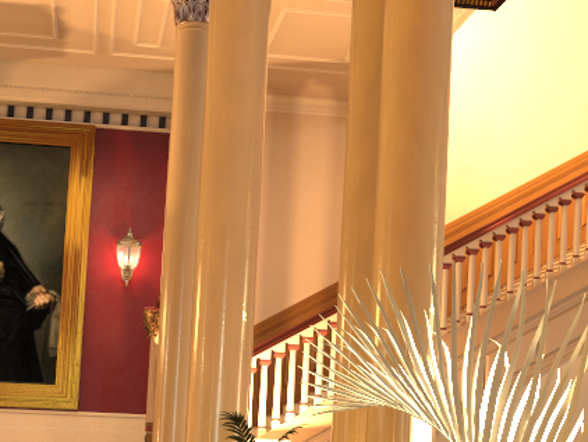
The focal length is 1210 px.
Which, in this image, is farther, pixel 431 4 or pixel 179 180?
pixel 179 180

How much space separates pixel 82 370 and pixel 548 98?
6956 mm

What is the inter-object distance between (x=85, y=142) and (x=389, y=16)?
354 inches

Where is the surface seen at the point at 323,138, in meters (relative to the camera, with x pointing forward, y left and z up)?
(15.59, -0.38, 1.02)

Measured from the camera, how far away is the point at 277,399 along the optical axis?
11104 millimetres

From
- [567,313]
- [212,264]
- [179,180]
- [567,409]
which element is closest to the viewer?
[567,409]

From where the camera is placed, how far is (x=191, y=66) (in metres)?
10.1

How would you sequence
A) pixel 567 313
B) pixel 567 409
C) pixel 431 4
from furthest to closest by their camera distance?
pixel 567 313 → pixel 431 4 → pixel 567 409

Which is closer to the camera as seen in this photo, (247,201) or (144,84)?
(247,201)

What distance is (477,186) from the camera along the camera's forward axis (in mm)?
15833

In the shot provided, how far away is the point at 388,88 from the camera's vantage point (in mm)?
6194

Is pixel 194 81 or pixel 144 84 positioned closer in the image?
pixel 194 81

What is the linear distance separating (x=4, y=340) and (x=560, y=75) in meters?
7.90

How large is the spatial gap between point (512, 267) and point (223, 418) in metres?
6.28

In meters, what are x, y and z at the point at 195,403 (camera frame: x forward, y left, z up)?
(6.55, 0.51, -1.00)

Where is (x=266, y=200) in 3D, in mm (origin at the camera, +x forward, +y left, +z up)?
(15339, 328, 247)

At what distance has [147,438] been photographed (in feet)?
35.3

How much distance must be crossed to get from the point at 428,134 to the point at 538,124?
34.0ft

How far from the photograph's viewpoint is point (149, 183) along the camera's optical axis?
14.9 meters

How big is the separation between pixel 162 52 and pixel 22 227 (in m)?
2.68

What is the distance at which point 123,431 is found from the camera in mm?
14299

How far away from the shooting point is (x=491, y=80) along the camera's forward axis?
1611 cm

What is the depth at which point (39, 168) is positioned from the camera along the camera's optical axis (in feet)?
48.1
